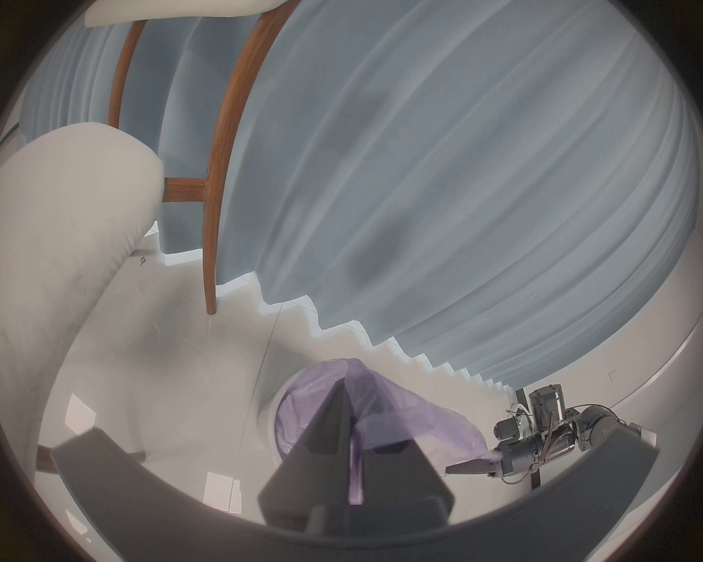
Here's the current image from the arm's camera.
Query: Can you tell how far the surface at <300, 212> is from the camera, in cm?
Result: 38.5
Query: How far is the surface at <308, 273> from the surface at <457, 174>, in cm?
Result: 43.0
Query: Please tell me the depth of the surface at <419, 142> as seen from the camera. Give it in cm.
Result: 29.3
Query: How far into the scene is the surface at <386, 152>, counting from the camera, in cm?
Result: 28.6
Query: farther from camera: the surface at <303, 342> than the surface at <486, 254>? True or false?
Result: True.
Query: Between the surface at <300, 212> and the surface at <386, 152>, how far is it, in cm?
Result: 20.9
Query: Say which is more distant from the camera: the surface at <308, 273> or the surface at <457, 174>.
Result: surface at <308, 273>
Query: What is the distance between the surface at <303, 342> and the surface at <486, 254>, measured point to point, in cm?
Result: 59.7
